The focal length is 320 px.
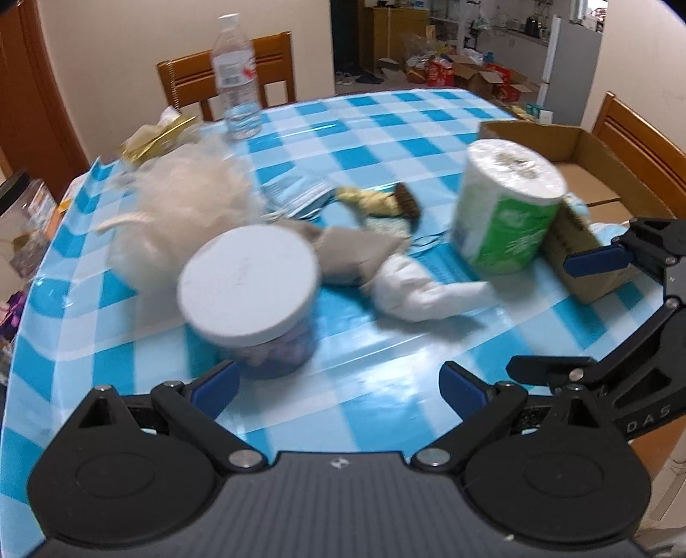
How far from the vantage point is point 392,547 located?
0.119 feet

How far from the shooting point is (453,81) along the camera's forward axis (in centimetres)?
259.6

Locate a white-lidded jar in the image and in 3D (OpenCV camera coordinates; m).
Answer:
[250, 295], at (-0.057, 0.004, 0.199)

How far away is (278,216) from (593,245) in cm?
30.8

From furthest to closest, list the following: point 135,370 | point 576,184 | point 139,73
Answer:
point 139,73
point 576,184
point 135,370

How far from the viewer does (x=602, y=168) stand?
1.217 ft

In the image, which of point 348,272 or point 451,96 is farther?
point 451,96

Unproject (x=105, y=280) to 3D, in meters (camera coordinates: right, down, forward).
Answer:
(-0.278, -0.010, 0.307)

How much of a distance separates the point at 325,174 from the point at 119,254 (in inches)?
10.91

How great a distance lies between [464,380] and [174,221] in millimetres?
222

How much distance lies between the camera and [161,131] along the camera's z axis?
425mm

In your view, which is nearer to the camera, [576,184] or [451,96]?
[576,184]

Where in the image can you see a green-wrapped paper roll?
(509, 206)

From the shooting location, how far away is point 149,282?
0.235 meters

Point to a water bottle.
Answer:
[238,76]

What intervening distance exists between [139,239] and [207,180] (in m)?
0.074

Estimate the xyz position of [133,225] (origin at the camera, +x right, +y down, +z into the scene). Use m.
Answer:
(-0.164, -0.050, 0.214)

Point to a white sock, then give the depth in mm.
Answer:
[422, 291], 249 mm

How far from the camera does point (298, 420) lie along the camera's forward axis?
0.712 feet

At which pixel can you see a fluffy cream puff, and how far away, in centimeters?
[180,202], 22.0 centimeters

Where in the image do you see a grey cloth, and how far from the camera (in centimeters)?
[356,253], 27.6 centimeters

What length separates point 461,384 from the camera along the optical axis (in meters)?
0.114

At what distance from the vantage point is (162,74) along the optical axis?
64.2cm
